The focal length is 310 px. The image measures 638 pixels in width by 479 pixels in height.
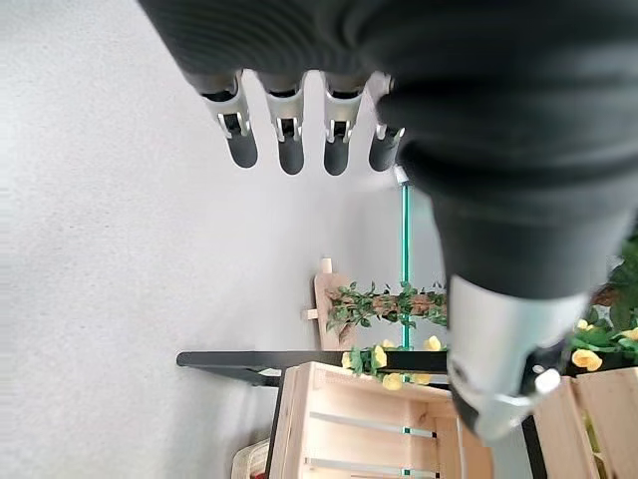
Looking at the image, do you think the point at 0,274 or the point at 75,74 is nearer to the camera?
the point at 0,274

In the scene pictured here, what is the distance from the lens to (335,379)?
533 mm

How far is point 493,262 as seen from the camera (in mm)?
63

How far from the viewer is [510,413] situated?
8.6 cm

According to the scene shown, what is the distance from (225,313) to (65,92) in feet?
2.200

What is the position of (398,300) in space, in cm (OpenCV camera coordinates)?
(27.8, 16.8, 120.2)

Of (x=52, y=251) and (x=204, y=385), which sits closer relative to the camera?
(x=52, y=251)

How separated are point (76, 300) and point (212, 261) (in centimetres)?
36.0

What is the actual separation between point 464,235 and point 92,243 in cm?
83.9

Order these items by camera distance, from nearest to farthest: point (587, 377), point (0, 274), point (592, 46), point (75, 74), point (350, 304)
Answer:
point (592, 46) < point (587, 377) < point (0, 274) < point (75, 74) < point (350, 304)

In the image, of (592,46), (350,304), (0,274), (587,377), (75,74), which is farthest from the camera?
(350,304)

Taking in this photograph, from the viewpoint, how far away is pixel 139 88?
87.6 centimetres

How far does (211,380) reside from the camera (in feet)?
2.811

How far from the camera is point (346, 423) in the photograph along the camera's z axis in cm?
55.8

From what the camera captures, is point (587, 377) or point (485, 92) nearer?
point (485, 92)

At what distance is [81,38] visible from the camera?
77.8 centimetres

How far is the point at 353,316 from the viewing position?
1326mm

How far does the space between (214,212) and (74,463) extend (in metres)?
0.691

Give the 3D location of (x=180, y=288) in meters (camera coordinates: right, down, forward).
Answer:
(-0.393, 0.085, 0.847)

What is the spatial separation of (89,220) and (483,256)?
85.7 centimetres

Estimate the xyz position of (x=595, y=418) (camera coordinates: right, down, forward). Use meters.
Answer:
(0.261, 0.156, 0.301)

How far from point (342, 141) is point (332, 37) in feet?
0.358

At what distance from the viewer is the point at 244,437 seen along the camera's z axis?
0.896 m
